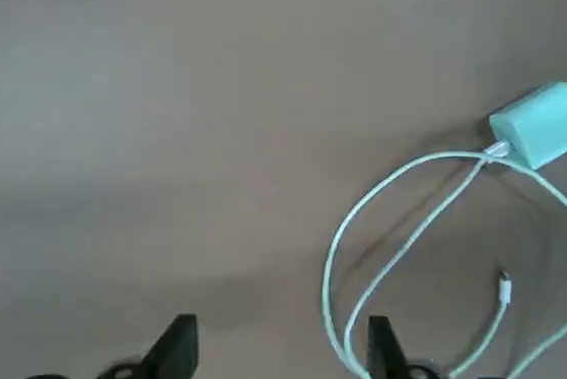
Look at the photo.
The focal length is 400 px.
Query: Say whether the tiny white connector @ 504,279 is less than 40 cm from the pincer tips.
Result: yes
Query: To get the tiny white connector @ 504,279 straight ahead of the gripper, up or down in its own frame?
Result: down
